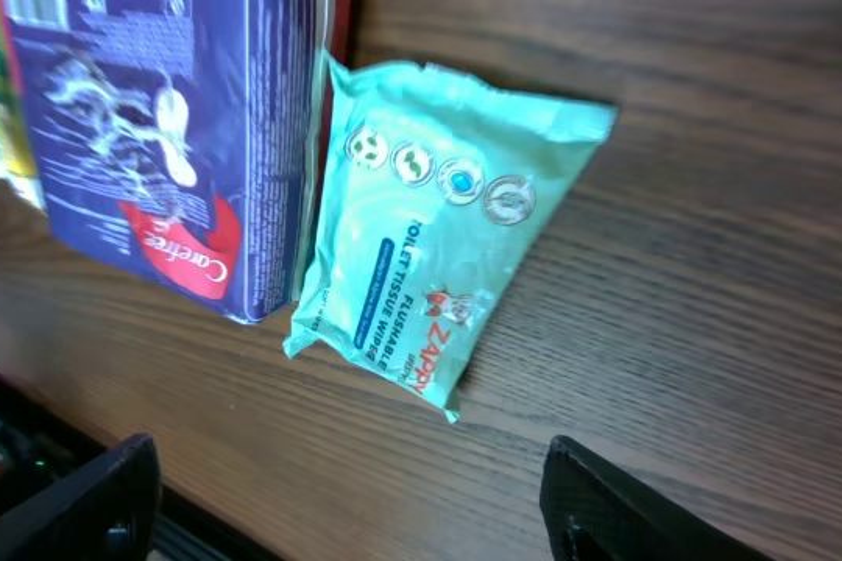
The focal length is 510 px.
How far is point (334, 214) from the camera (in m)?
0.173
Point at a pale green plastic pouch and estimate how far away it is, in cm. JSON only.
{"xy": [457, 155], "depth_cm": 14.9}
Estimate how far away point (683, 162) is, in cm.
14.3
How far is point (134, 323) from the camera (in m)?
0.320
